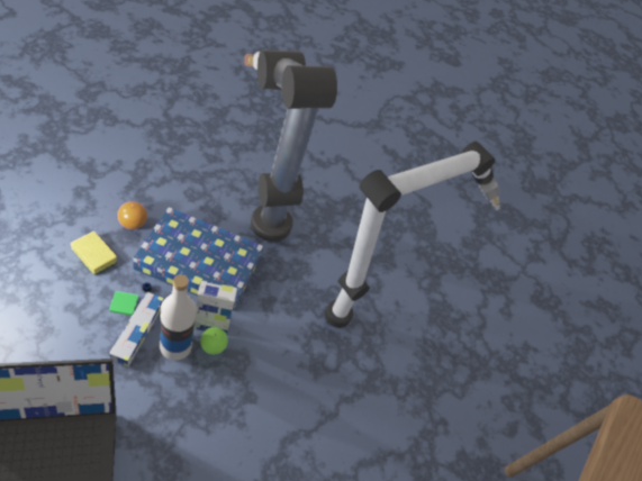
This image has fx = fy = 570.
Guess how far the sponge at (93,253) is from the lens. (in m) A rough figure will do. Leave out the unit.
1.5
What is the depth value of the tile at (124,303), in m? A rough figure will do. Leave out the unit.
1.4
camera to the box at (136,329) distance pls
(in m) A rough figure will do. Leave out the unit.
1.4
Which of point (504,446) and point (75,416) is the camera farther from?
point (504,446)
Which would the camera see as farther away: point (112,272) or point (513,163)?
point (513,163)
